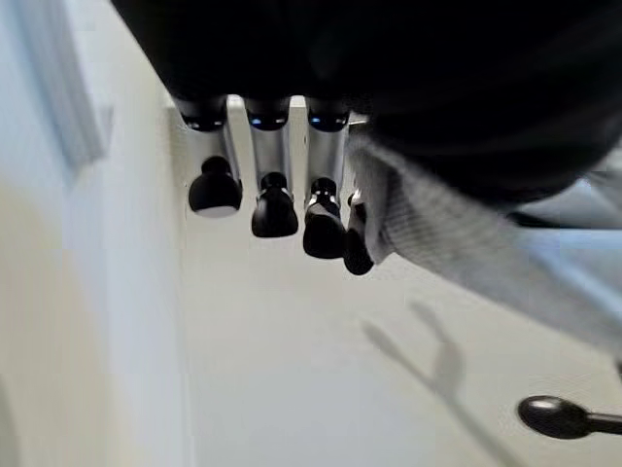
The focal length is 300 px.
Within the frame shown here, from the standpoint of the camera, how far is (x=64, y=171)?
0.139 metres

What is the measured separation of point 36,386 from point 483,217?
156mm

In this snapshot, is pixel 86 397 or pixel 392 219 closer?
pixel 392 219

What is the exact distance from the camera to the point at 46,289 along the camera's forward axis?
12.0 centimetres

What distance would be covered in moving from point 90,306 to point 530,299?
0.186m

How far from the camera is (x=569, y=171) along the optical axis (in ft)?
0.197

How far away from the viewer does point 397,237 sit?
0.096m

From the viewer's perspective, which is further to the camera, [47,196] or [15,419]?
[47,196]

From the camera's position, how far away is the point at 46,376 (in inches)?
4.50

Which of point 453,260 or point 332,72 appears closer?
point 332,72

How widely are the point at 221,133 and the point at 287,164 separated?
28 millimetres

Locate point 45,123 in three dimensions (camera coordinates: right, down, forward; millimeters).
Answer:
(-113, -53, 126)

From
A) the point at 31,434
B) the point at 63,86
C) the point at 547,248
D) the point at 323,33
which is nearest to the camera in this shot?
the point at 323,33

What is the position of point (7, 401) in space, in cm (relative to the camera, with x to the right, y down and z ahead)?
(-9.6, 4.6, 9.2)

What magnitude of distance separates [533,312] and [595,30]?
0.068 metres

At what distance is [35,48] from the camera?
116 mm

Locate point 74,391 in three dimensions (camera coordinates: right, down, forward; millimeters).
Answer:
(-105, 61, 131)

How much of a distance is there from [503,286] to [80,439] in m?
0.176

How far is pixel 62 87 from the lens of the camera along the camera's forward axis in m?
0.132

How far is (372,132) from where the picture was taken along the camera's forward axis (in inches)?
2.91

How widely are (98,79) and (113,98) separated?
0.076 feet

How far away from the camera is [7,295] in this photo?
99mm

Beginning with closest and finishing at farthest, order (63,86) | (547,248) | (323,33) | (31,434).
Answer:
(323,33)
(547,248)
(31,434)
(63,86)
